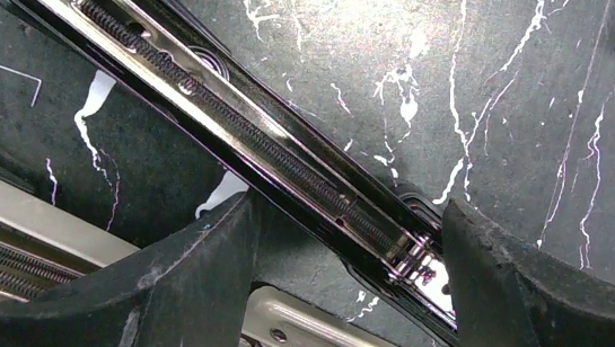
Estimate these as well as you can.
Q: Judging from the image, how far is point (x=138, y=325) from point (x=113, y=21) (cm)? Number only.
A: 7.3
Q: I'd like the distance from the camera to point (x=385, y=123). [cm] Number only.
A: 16.0
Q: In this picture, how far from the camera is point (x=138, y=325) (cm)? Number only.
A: 7.4
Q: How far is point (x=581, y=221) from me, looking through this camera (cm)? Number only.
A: 18.8
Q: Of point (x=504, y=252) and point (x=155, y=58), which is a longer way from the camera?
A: point (x=155, y=58)
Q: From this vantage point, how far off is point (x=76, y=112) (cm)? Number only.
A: 14.3
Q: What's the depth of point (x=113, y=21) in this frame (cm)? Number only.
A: 11.5
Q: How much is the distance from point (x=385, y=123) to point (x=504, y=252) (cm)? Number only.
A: 7.5
